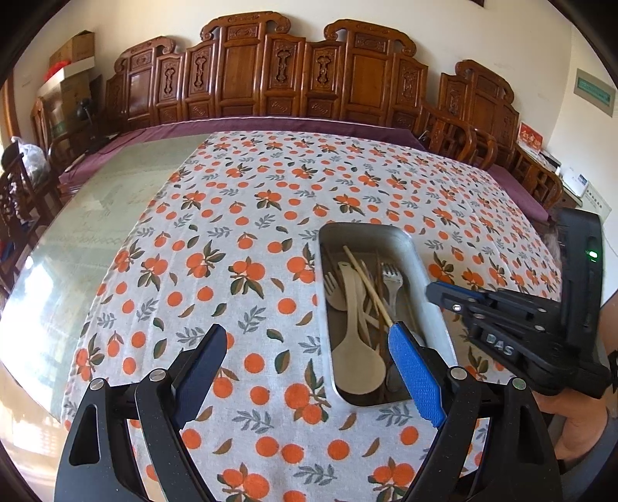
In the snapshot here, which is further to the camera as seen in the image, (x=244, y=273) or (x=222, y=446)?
(x=244, y=273)

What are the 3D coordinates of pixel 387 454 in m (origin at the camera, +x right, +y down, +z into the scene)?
(0.076, 0.185, 0.164)

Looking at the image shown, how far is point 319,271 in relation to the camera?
238 mm

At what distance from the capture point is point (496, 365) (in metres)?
0.22

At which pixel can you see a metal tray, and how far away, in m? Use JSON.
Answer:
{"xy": [421, 267], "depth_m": 0.254}

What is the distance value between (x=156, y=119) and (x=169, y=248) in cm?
138.8

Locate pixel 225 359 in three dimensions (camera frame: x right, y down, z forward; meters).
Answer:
(-0.085, 0.100, 0.219)

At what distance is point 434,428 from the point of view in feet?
0.59

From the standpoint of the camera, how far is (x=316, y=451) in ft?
0.55

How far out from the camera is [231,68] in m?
0.94

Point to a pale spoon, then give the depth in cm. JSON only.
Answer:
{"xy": [353, 348], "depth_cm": 22.1}

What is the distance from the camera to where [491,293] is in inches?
6.35

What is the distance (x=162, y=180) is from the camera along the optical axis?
1.409ft

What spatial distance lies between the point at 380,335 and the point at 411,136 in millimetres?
1222

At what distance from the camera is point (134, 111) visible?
3.327ft

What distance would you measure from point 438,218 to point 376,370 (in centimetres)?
34.5

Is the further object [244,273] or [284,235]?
[284,235]

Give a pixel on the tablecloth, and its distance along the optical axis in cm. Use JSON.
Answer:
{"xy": [251, 216], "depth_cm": 36.3}

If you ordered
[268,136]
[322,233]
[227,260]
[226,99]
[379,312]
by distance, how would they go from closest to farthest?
[379,312] → [322,233] → [227,260] → [268,136] → [226,99]

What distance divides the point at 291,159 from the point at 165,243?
1.091ft
